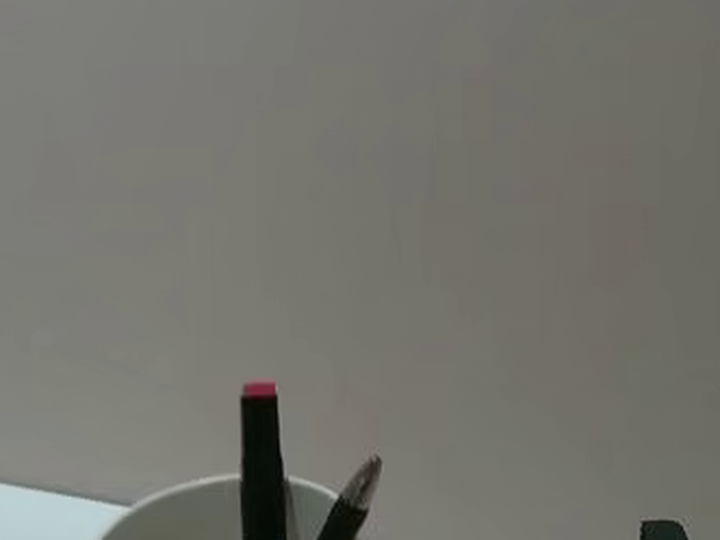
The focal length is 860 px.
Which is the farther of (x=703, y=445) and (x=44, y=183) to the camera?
(x=44, y=183)

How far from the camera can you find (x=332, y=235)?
42.0 cm

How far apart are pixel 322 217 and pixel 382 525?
17.0 centimetres

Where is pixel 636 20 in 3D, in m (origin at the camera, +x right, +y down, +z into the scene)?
(0.110, -0.099, 0.334)

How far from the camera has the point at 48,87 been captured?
463mm

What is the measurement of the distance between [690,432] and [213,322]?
0.249 m

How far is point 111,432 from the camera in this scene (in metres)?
0.517

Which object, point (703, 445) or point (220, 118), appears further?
point (220, 118)

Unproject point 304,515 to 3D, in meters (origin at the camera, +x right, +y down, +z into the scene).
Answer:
(-0.020, 0.091, 0.317)

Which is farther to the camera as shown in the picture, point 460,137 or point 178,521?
point 460,137

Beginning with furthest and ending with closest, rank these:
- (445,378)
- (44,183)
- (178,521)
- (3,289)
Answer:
(3,289) > (44,183) > (445,378) > (178,521)

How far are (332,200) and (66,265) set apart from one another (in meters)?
0.173

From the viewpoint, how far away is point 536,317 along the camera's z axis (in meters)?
0.388

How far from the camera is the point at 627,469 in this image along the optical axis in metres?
0.390

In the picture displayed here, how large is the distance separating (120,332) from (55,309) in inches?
1.73

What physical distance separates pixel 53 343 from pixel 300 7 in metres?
0.253

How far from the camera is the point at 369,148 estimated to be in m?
0.399

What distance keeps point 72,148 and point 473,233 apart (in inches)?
8.74

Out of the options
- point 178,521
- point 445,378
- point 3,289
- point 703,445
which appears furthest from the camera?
point 3,289

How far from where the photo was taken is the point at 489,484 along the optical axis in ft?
1.387

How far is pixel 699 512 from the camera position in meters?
0.381

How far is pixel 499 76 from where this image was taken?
364mm

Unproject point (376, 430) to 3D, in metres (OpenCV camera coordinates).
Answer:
(0.009, 0.084, 0.442)
